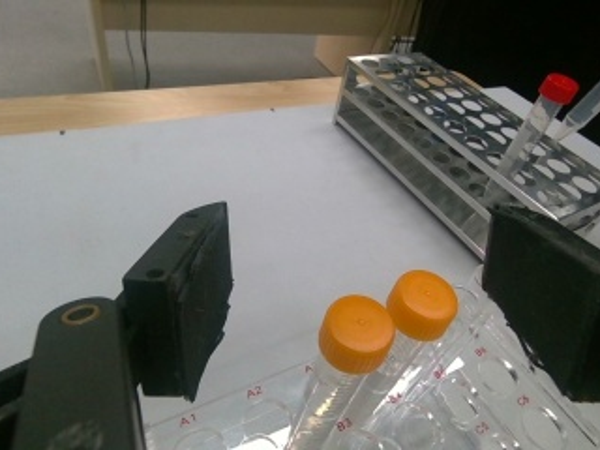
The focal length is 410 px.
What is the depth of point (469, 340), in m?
0.180
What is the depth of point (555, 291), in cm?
7.8
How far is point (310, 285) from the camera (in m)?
0.278
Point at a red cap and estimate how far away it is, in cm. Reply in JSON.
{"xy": [557, 89], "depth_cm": 26.4}
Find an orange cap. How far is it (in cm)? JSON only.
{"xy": [357, 330], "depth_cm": 11.4}
